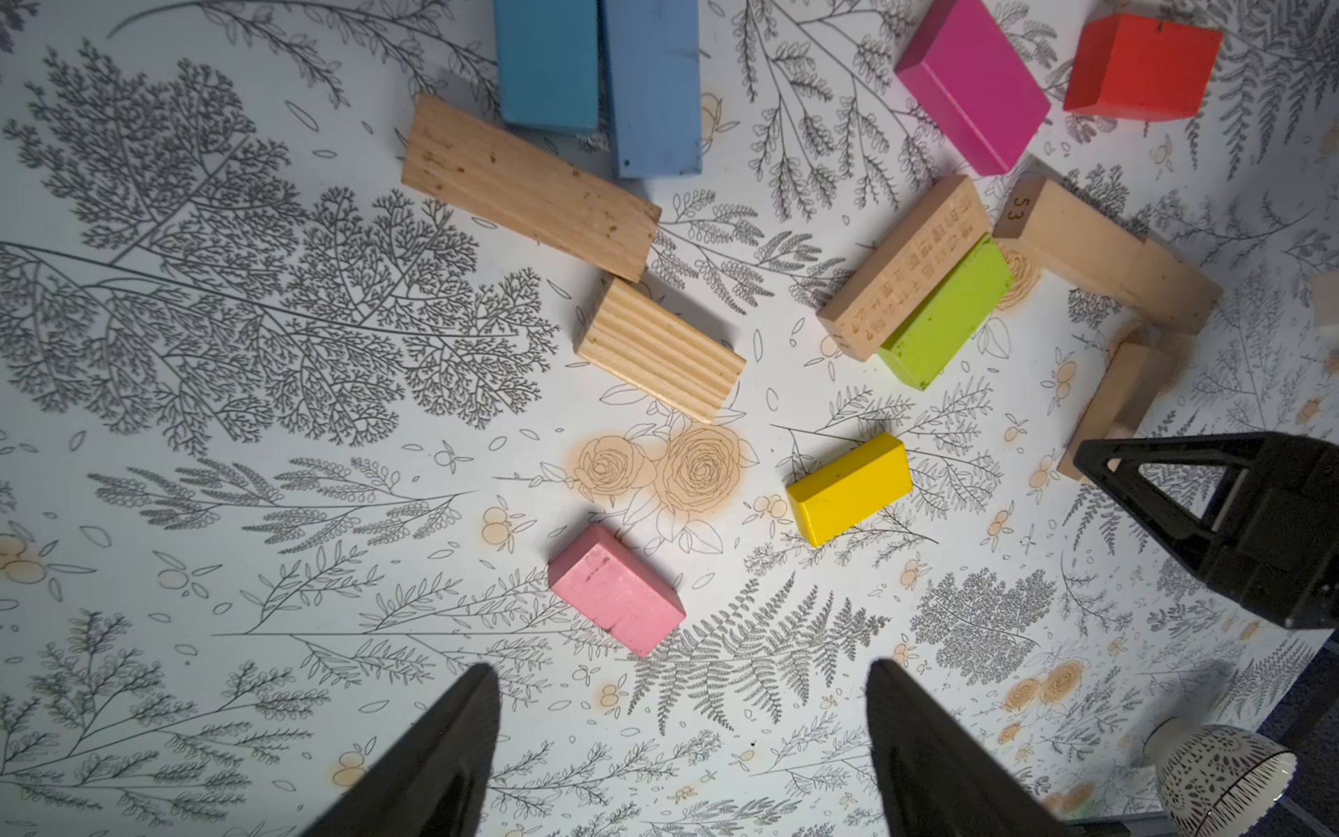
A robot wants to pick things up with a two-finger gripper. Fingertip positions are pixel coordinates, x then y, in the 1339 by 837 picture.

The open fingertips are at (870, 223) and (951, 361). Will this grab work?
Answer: Yes

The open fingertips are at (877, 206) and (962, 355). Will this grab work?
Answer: Yes

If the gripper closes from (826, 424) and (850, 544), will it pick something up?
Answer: Yes

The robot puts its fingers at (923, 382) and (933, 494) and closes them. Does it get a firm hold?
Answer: No

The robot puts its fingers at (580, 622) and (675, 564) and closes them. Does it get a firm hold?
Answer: Yes

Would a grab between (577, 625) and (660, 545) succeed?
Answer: Yes

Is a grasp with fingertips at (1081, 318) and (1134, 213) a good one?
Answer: Yes

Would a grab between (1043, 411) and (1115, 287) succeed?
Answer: No

